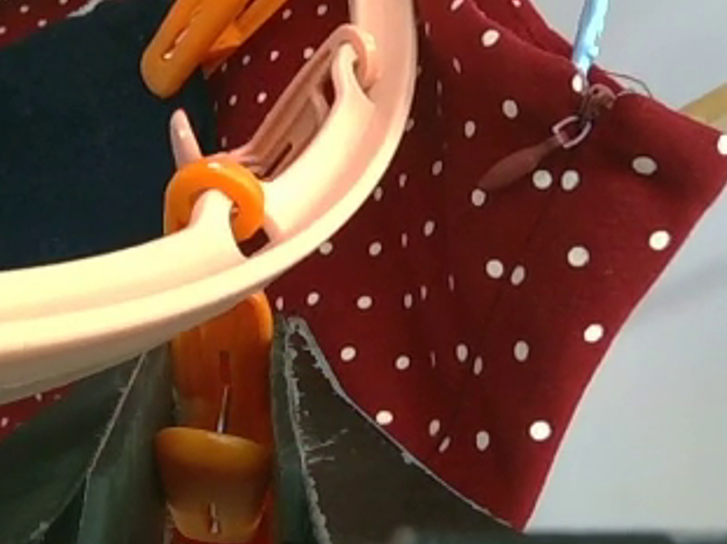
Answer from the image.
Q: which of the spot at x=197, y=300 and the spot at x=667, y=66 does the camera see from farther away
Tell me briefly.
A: The spot at x=667, y=66 lies farther out.
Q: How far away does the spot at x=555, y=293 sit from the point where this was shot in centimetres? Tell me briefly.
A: Maybe 15.2 centimetres.
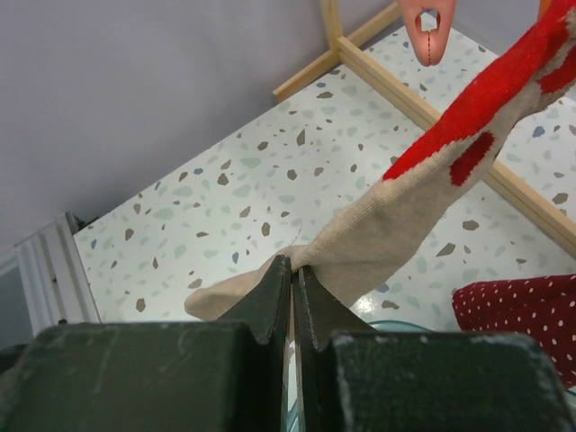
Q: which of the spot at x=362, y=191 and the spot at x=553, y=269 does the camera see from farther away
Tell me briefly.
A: The spot at x=362, y=191 lies farther out.
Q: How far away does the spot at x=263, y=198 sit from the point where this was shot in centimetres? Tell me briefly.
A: Maybe 51.1 centimetres.
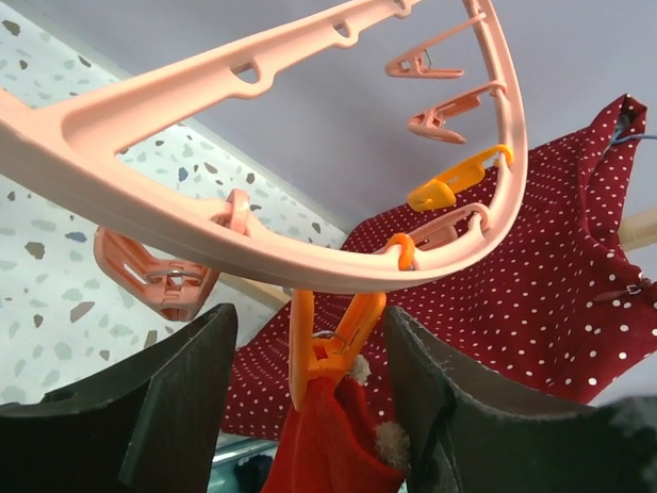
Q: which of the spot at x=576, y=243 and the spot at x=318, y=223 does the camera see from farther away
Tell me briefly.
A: The spot at x=318, y=223 lies farther out.
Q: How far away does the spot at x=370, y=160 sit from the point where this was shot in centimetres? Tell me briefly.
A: Maybe 59.7 centimetres.
